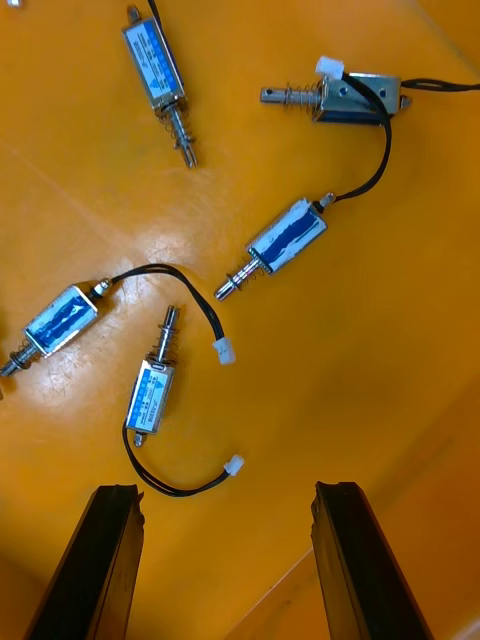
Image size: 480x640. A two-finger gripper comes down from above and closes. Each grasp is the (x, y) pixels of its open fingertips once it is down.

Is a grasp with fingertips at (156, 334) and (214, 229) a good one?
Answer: Yes

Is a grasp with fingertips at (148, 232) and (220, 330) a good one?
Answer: No

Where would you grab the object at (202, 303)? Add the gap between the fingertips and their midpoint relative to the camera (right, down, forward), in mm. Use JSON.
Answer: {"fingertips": [[155, 321], [247, 274]], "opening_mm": 42, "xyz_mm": [-12, -5, 161]}

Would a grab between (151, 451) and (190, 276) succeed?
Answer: No

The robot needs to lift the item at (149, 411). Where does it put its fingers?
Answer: [[122, 362], [191, 396]]

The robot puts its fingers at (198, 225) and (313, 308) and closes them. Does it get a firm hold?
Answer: Yes

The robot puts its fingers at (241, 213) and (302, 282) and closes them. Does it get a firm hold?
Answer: Yes

